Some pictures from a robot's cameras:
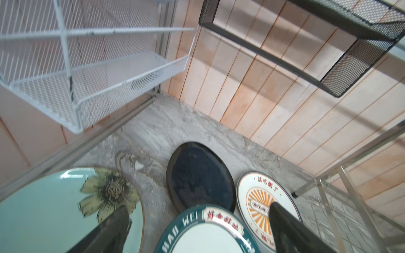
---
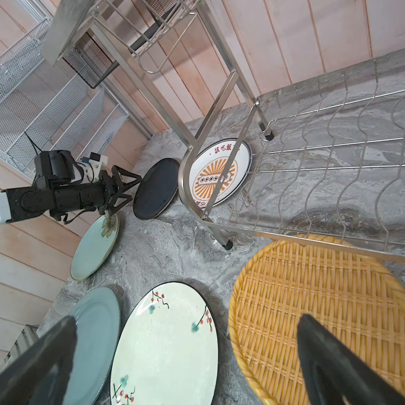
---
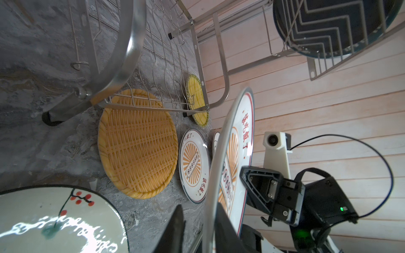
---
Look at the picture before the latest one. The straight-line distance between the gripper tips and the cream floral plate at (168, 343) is 0.286 metres.
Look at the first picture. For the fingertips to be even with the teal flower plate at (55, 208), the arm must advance 0.089 metres.
